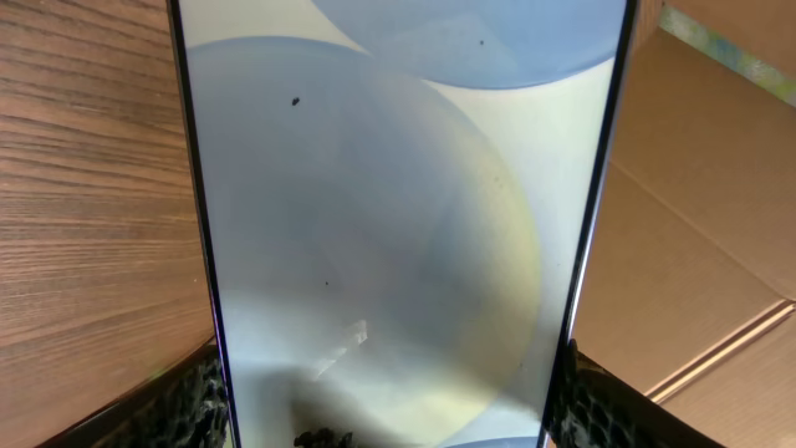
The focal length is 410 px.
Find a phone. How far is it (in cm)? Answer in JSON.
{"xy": [399, 120], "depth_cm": 6.9}
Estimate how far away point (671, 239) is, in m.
0.685
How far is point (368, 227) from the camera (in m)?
0.075
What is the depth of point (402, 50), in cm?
6.5
